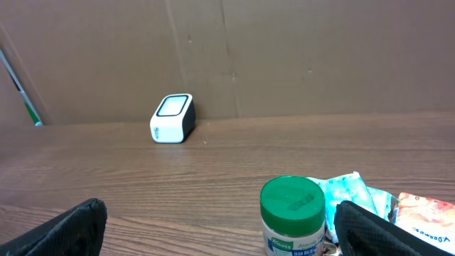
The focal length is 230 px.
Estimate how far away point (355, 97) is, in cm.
54.5
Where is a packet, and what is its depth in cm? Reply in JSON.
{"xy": [424, 214], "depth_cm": 25.9}
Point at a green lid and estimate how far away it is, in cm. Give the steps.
Position in the image: (293, 200)
Opposite edges: (261, 206), (324, 206)
Apparent size = 324 − 261 = 63 px
Real size ≈ 6.1 cm
Distance = focal length × real size / apparent size = 230 × 6.1 / 63 = 22.3 cm
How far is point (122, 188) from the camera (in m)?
0.43
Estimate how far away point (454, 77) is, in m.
0.47
